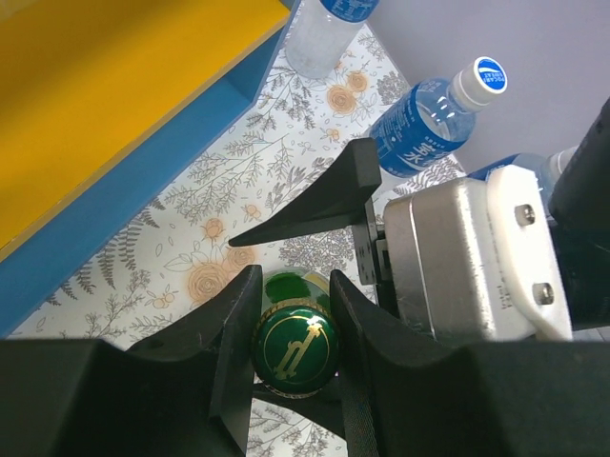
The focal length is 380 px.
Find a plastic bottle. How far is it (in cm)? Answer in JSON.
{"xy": [429, 123], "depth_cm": 28.5}
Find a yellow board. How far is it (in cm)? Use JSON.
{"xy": [96, 71], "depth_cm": 22.5}
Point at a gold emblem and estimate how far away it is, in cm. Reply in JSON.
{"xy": [295, 347], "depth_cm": 10.3}
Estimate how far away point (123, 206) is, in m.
0.338
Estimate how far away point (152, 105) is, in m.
0.233
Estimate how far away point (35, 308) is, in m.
0.302
